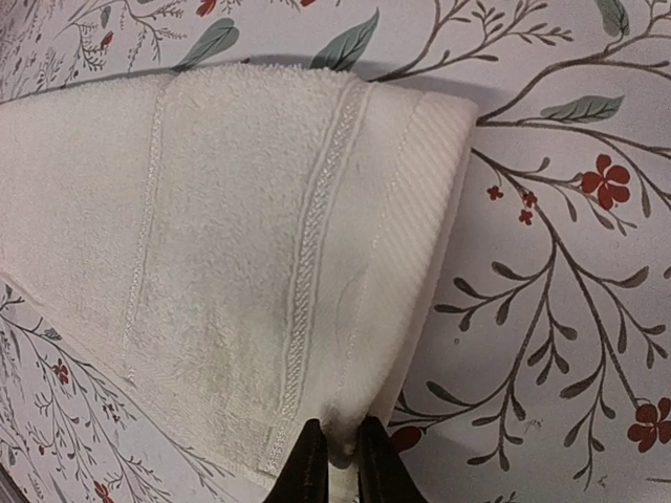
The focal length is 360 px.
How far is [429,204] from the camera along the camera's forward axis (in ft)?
0.29

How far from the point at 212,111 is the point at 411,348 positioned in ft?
0.32

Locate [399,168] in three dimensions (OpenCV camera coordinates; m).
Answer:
(0.016, -0.021, 0.090)

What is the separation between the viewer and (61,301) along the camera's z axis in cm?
13.9

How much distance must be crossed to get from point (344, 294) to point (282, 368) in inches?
1.17

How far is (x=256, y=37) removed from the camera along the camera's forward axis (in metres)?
0.12

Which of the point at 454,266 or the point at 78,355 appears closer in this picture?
the point at 454,266

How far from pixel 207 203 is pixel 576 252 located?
11.2cm

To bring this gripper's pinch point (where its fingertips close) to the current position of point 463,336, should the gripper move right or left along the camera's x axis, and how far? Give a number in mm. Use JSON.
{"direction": "right", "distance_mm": 33}

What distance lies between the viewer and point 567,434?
7.9 cm

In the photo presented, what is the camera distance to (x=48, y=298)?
0.14m

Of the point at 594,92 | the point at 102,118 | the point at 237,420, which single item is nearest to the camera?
the point at 594,92

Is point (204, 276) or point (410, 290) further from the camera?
point (204, 276)

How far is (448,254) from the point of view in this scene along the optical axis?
0.306 feet

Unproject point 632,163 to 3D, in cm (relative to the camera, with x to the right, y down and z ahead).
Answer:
(8.5, -2.5, 7.7)

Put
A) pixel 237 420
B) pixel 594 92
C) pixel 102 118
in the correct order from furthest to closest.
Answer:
pixel 102 118
pixel 237 420
pixel 594 92

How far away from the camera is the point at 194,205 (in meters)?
0.11

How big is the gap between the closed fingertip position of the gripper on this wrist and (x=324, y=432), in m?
0.008

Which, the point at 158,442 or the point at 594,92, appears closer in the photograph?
the point at 594,92

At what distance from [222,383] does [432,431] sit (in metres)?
0.07

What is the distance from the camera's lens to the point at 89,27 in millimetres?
160

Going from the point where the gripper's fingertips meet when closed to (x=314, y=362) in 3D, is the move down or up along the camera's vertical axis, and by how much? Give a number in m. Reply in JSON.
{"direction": "up", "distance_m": 0.020}

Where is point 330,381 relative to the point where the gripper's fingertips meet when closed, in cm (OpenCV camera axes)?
(-0.3, -1.5, 0.2)

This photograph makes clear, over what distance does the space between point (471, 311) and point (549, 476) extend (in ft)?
0.20

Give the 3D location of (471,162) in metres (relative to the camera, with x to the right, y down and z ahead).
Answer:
(0.037, -0.024, 0.092)

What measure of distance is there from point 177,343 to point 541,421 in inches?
4.70

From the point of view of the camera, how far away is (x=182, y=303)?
0.11m
